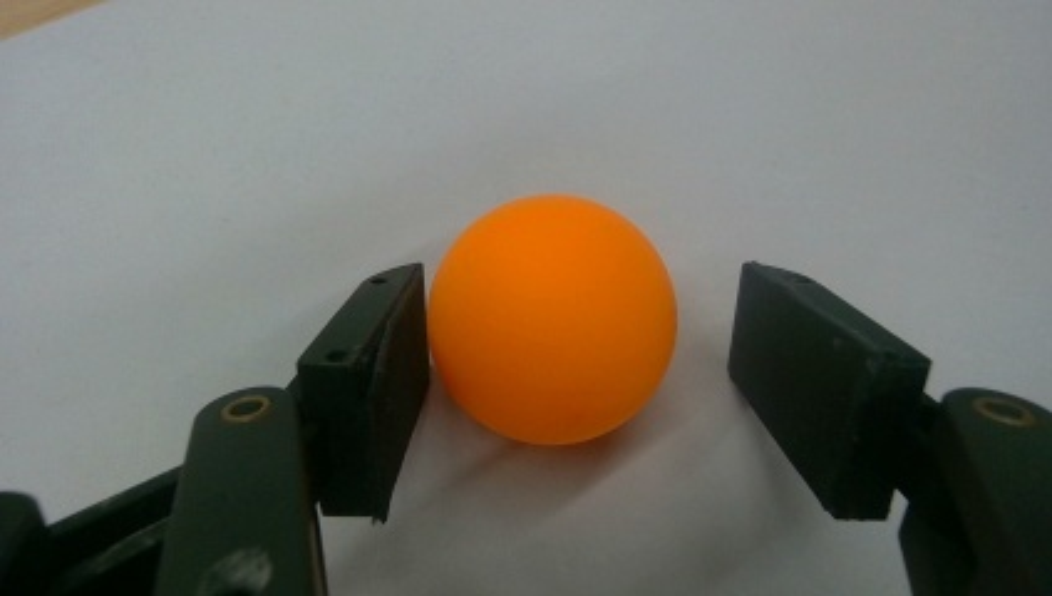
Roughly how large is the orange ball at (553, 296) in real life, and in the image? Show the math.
Real size ≈ 3.9 cm
Opposite edges: (553, 194), (553, 443)
Apparent size = 443 - 194 = 249 px
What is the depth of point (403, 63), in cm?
14.9
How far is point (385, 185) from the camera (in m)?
0.13
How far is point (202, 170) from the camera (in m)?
0.13
